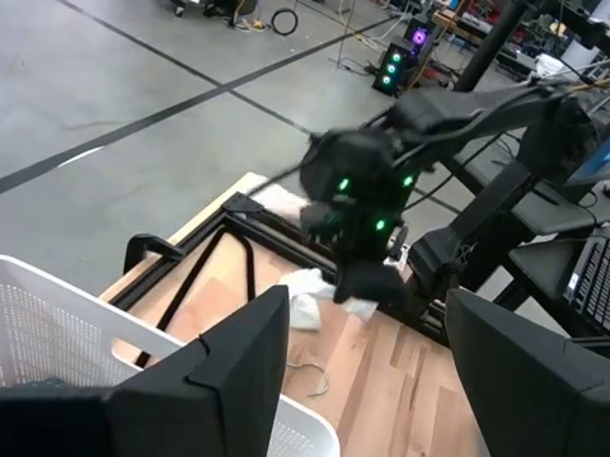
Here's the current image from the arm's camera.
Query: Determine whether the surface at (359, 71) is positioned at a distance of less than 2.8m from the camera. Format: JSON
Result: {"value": false}
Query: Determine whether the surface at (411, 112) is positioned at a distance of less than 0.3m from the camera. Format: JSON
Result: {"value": false}
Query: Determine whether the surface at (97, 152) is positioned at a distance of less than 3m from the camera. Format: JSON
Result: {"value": true}
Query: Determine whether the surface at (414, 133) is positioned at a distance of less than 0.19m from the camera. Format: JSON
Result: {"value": false}
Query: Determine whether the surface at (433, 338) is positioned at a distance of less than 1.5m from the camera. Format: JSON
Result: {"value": true}
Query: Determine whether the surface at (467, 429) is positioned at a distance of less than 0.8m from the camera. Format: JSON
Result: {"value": true}
